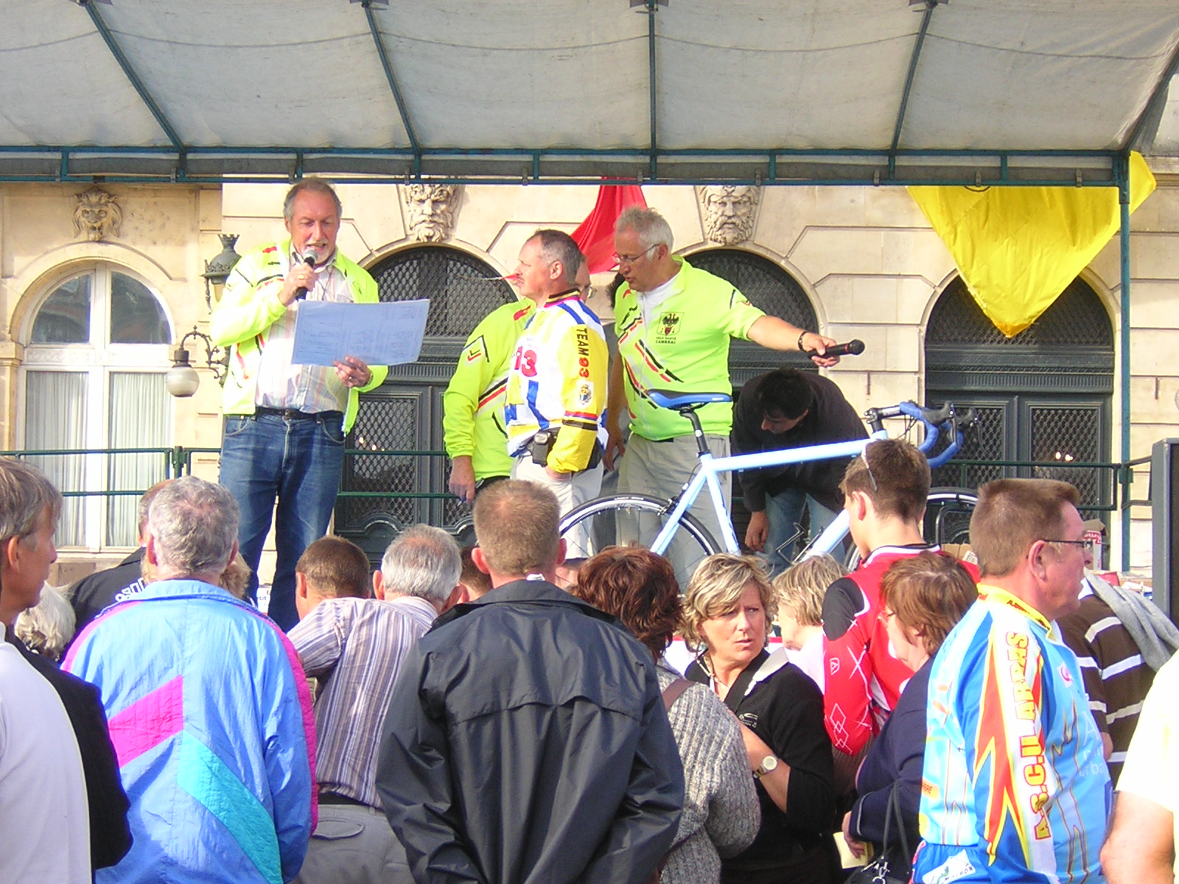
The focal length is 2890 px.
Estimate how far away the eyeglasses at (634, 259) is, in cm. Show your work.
Edges: (613, 257), (658, 246)
True span across the line of sight ~ 15.7 cm
Span in pixels = sqrt((658 - 613)**2 + (257 - 246)**2) = 46 px
Distance = focal length * true span / span in pixels = 2890 * 15.7 / 46 = 986.4 cm
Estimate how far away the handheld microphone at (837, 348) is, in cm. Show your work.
Edges: (807, 354), (865, 345)
True span across the line of sight ~ 19.5 cm
Span in pixels = sqrt((865 - 807)**2 + (354 - 345)**2) = 59 px
Distance = focal length * true span / span in pixels = 2890 * 19.5 / 59 = 955.2 cm
